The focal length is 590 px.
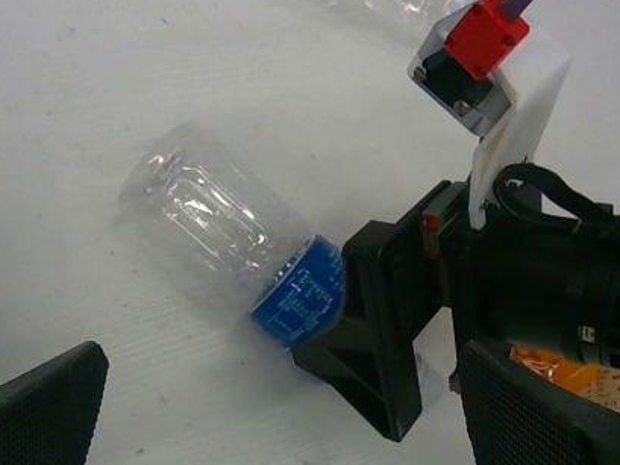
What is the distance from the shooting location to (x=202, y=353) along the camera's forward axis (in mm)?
335

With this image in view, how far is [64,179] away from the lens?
0.341 m

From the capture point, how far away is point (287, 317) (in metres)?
0.305

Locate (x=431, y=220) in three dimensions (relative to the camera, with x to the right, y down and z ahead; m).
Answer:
(0.046, -0.004, 0.224)

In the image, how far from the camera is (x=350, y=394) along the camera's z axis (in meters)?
0.282

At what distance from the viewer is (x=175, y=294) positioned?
0.341m

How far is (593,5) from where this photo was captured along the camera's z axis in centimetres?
55.2

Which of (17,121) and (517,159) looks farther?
(17,121)

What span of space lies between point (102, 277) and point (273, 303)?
102 mm

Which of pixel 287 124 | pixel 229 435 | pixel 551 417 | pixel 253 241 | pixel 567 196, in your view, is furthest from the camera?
pixel 287 124

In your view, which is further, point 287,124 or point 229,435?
point 287,124

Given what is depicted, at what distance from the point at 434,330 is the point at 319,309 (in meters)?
0.121

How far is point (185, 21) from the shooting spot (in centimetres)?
40.1

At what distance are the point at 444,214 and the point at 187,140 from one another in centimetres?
20.2

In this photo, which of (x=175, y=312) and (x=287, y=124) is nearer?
(x=175, y=312)

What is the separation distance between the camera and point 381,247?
0.209 m

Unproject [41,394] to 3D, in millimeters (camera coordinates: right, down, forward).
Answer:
(-52, 32, 112)

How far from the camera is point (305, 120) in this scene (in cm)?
40.8

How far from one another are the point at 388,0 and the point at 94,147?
254 mm

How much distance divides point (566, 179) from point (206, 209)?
0.949ft

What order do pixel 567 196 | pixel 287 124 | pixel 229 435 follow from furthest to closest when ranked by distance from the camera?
pixel 287 124 > pixel 229 435 > pixel 567 196

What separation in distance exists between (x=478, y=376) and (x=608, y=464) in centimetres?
5.3

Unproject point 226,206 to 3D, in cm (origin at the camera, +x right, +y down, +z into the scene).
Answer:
(-5.2, -1.5, 36.9)
